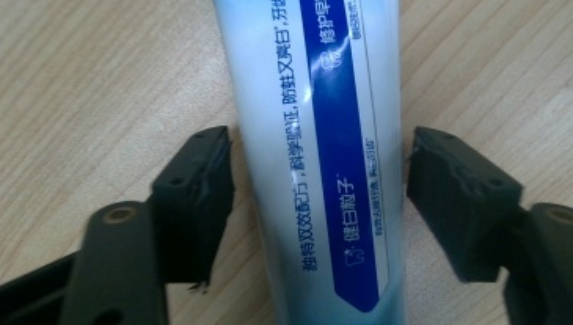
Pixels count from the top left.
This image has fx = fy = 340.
whats closer to the camera the surface at (x=88, y=57) or the surface at (x=514, y=247)
Tell me briefly. Answer: The surface at (x=514, y=247), I think.
Let me know the depth of the surface at (x=333, y=157). Report lengths in inches. A rough figure will do. Answer in a sentence. Answer: It's 3 inches away.
Report the point-to-point distance between the surface at (x=523, y=51) and the surface at (x=88, y=57). Report lengths in inches. A rough figure will do. Tell me briefly. Answer: Straight line: 5 inches.
How far is the surface at (x=416, y=190) located from the surface at (x=514, y=247)? Report lengths in inches. A rough figure will do. Tell me briefly. Answer: Close to 1 inch.
